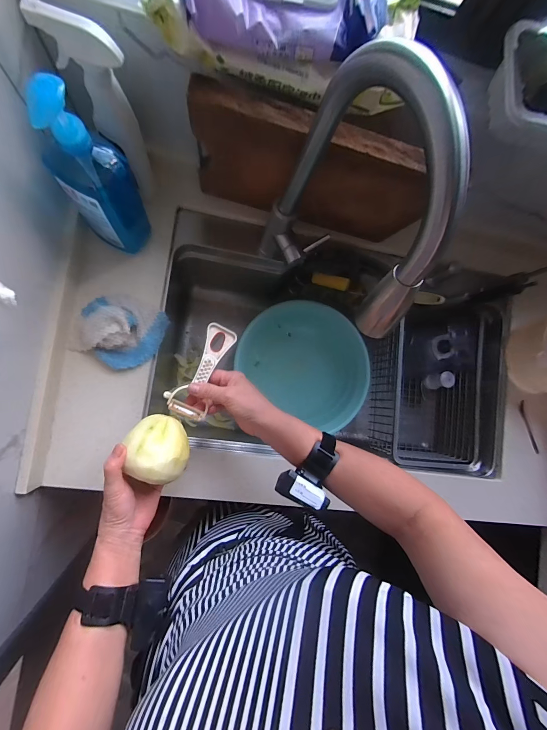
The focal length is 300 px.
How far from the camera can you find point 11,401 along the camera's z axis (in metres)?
0.401

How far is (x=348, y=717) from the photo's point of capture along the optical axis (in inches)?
7.40

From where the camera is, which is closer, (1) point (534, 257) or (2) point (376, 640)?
(2) point (376, 640)

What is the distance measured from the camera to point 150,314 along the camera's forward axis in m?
0.540

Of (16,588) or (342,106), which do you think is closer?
(342,106)

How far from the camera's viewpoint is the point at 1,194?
34.6 cm

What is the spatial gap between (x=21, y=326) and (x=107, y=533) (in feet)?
0.991

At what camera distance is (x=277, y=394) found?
2.781 feet

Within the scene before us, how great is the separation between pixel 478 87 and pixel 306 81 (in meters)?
0.266

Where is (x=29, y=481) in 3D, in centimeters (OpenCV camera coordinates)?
(-38.7, 18.3, 45.2)

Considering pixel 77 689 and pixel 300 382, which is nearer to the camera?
pixel 77 689

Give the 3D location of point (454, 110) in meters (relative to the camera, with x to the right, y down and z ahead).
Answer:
(0.126, -0.178, 0.224)

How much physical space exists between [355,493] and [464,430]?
0.511 metres

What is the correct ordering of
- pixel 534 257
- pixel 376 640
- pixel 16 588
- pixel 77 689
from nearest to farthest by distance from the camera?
pixel 376 640 → pixel 77 689 → pixel 16 588 → pixel 534 257

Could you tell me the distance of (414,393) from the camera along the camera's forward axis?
83.6 centimetres

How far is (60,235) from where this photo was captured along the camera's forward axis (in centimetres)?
46.3

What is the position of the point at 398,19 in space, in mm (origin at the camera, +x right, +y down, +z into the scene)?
(140, -396, 364)

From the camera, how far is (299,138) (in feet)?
1.262

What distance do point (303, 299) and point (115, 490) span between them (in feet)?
1.814

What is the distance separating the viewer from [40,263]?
1.399 feet

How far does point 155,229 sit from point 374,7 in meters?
0.413

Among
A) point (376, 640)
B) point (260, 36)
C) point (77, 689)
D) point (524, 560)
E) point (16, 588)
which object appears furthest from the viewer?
point (524, 560)

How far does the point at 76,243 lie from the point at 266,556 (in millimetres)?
562
